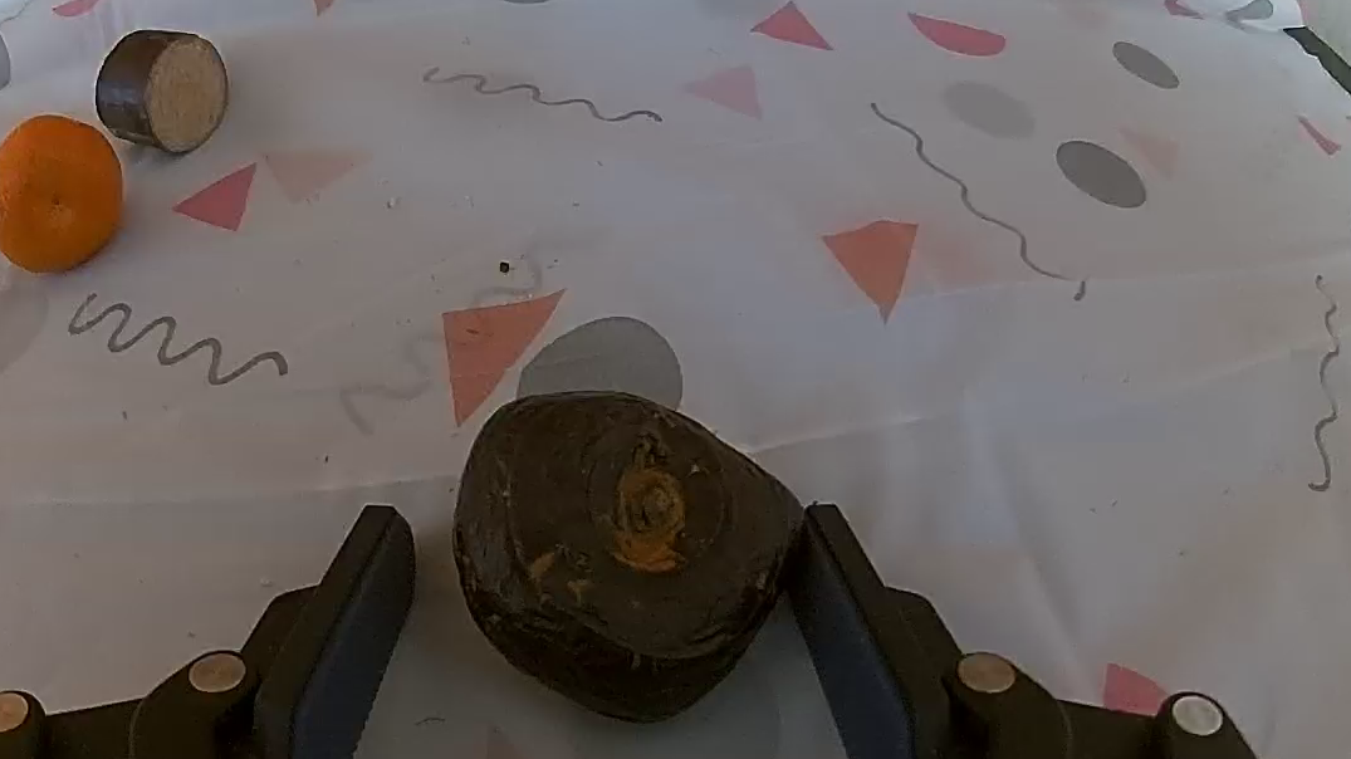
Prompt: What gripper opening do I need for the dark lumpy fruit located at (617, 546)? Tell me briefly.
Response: The dark lumpy fruit located at (617, 546) measures 4.6 centimeters across.

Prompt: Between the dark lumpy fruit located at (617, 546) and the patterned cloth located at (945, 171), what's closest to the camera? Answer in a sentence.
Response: Between the patterned cloth located at (945, 171) and the dark lumpy fruit located at (617, 546), the nearer to the camera turns out to be the dark lumpy fruit.

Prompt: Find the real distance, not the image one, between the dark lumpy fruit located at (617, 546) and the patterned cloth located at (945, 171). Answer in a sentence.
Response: Between the dark lumpy fruit located at (617, 546) and the patterned cloth located at (945, 171), the distance is 14.4 centimeters.

